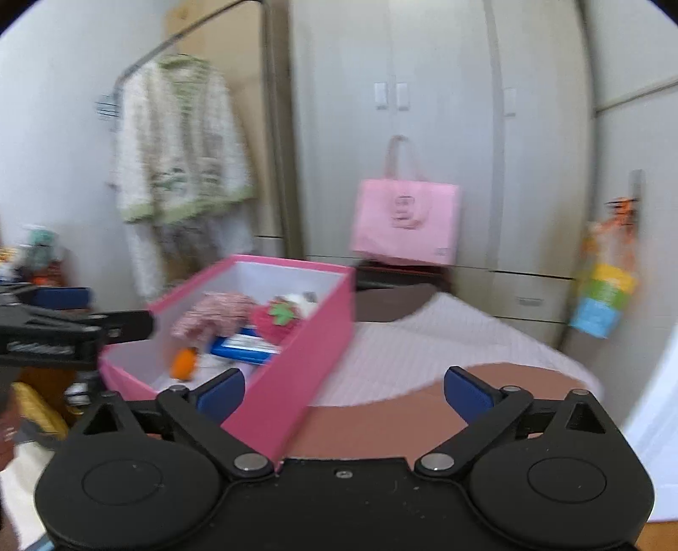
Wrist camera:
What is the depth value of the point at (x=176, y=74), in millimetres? Its depth is about 830 mm.
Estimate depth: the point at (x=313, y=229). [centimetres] The point at (x=313, y=229) sits about 118.5 cm away.
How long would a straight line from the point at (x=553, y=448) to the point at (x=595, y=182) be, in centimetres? Looks like 117.0 cm.
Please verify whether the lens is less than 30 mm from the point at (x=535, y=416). Nope
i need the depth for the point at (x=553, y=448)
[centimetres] Estimated at 5.2 cm.
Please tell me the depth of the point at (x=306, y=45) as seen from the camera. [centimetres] It's about 85.3 cm away.
